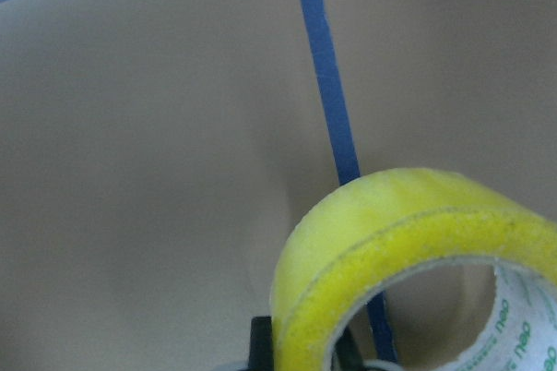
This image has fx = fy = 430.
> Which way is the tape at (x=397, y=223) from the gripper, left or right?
right
